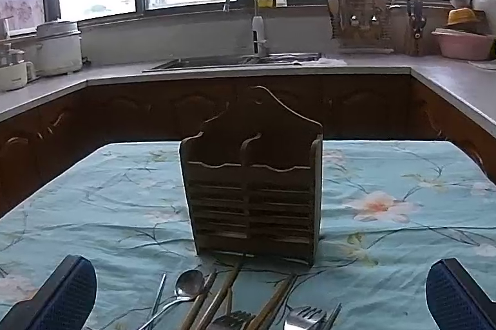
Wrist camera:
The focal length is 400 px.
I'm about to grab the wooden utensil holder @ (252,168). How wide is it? 14.8 centimeters.
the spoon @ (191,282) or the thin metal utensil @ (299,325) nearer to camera The thin metal utensil.
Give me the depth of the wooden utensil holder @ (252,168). 40.6 centimeters.
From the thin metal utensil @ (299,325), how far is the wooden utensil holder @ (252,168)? 16.4 centimeters.
